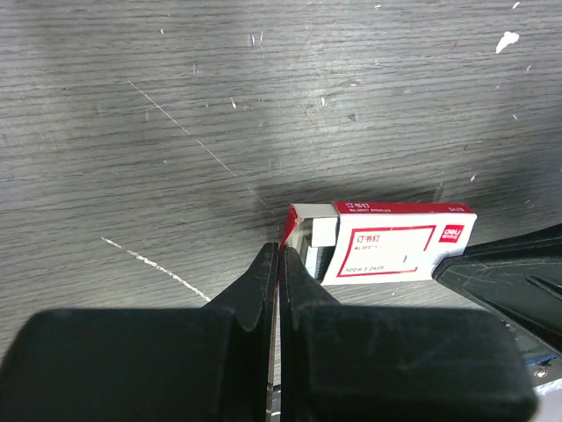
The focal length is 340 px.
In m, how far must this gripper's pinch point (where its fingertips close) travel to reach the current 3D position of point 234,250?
0.020

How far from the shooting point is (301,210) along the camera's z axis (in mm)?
137

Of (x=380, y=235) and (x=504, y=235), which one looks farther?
(x=504, y=235)

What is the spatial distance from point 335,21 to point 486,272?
0.126 meters

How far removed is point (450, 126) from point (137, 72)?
131 mm

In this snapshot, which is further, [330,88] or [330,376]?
[330,88]

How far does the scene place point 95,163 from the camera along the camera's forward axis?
121mm

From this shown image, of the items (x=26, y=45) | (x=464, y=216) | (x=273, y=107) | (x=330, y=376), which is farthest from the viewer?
(x=464, y=216)

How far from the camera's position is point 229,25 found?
11.1cm

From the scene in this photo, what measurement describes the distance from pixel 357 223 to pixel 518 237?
82 mm

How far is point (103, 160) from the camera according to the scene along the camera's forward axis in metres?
0.121

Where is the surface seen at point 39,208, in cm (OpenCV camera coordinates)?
(-8.7, -0.1, 12.3)

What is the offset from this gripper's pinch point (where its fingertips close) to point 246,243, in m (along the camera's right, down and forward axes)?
(-0.014, -0.003, 0.006)

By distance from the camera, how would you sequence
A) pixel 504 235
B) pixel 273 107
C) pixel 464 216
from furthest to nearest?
pixel 504 235 → pixel 464 216 → pixel 273 107

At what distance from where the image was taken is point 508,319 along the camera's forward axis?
160 millimetres

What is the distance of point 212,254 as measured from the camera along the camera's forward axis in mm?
154

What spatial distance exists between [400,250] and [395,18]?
0.305ft

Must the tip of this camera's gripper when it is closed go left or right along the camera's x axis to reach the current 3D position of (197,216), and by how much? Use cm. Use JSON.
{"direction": "left", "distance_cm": 3.3}

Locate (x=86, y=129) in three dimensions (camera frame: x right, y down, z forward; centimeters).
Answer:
(-6.5, -2.8, 11.5)

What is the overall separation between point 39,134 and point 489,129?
0.612ft

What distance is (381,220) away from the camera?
5.57 inches

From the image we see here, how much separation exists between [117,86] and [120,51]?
11 mm

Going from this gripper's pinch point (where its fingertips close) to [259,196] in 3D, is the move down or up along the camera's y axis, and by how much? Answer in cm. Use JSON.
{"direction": "up", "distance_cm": 2.4}

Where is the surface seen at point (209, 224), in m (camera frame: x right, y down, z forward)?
(-0.030, 0.005, 0.146)

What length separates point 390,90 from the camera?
0.138 m

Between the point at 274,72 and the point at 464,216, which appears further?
the point at 464,216

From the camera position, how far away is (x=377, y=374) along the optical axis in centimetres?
3.0
